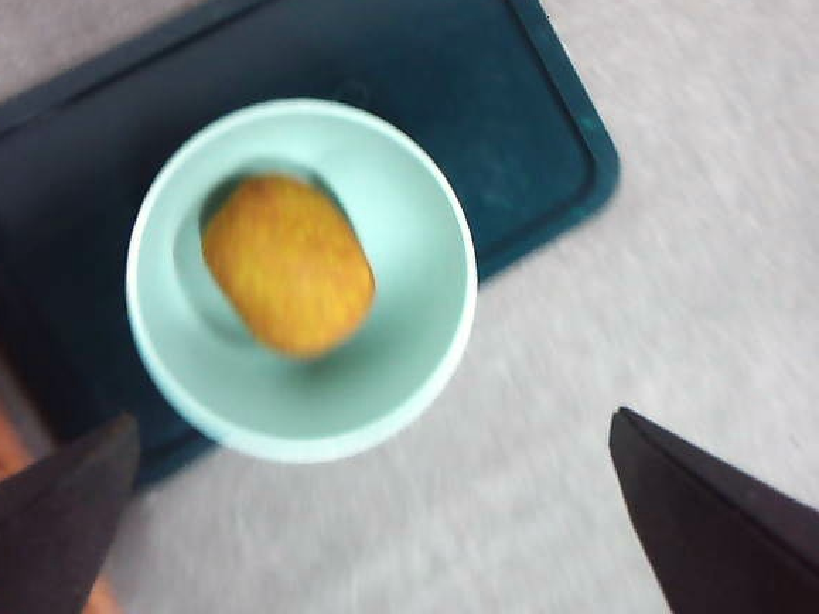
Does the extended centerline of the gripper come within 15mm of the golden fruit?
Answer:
nope
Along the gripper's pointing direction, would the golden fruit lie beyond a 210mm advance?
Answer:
nope
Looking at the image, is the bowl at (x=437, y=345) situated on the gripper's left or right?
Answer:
right
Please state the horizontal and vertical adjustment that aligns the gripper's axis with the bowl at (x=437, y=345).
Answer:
right: 22mm, then down: 39mm
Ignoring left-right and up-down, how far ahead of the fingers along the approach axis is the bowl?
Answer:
112mm
